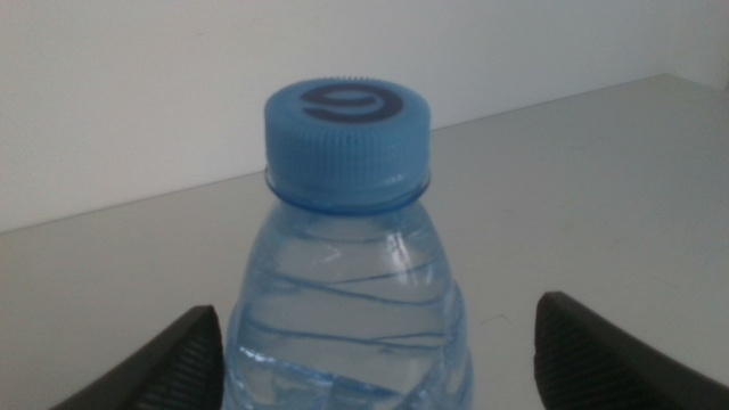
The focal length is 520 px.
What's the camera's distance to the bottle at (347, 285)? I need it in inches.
12.1

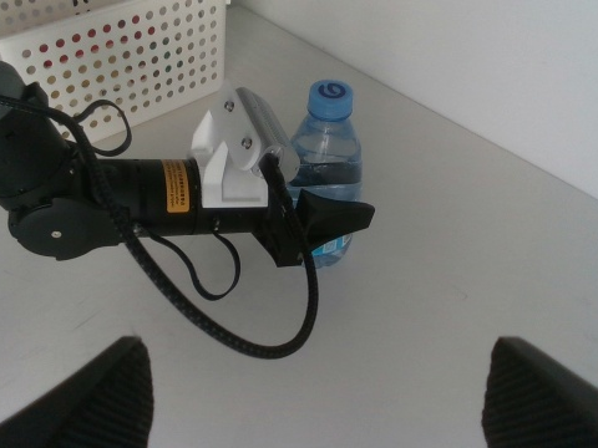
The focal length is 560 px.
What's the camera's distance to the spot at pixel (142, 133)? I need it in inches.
24.7

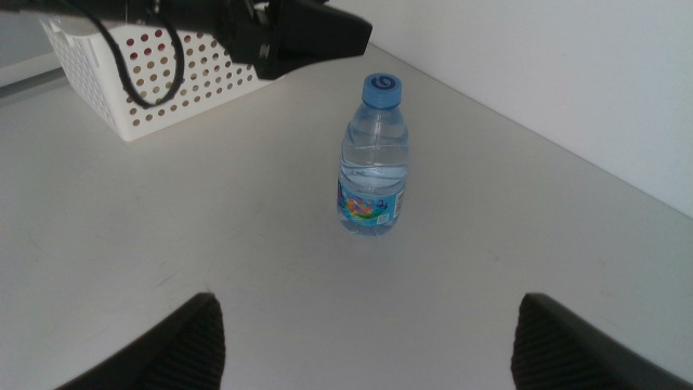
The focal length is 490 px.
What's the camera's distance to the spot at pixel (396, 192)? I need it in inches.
18.0

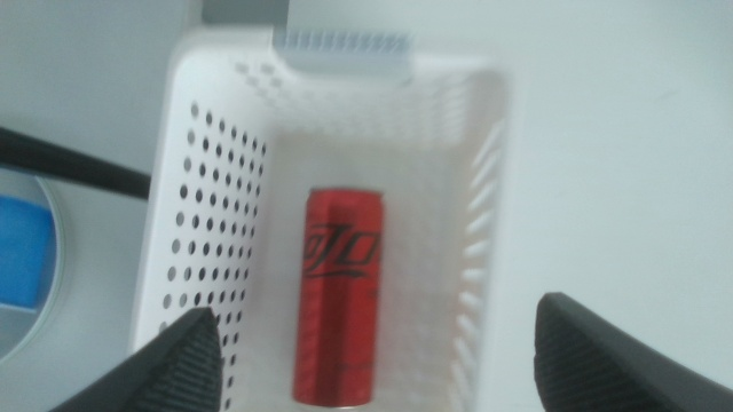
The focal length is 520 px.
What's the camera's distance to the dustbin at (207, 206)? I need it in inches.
11.8

